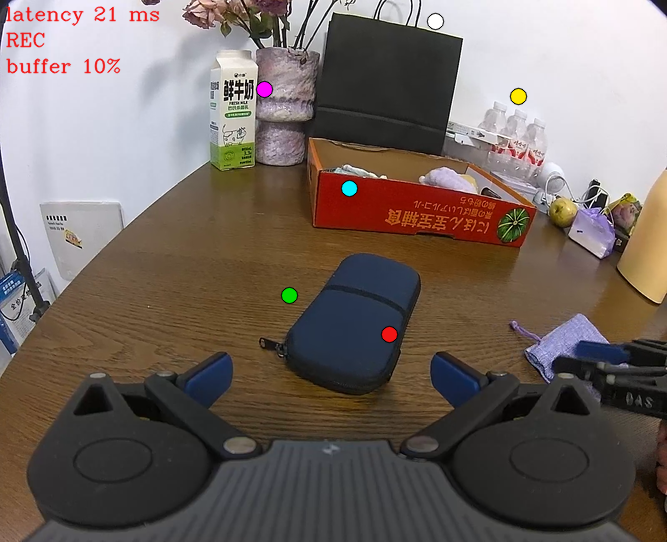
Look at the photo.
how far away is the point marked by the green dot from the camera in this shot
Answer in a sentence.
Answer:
The z-distance from the camera to the point marked by the green dot is 265 millimetres.
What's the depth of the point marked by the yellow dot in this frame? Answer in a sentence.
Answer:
Looking through the camera, the point marked by the yellow dot is about 558 millimetres away.
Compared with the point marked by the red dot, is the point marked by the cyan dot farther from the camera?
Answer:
Yes.
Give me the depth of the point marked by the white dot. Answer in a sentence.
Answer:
Measured from the camera, the point marked by the white dot is 482 millimetres away.
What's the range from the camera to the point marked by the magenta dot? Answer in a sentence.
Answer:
The range from the camera to the point marked by the magenta dot is 489 millimetres.
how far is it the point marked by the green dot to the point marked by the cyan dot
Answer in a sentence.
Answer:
In the real scene, the point marked by the green dot and the point marked by the cyan dot are separated by 150 millimetres, point to point.
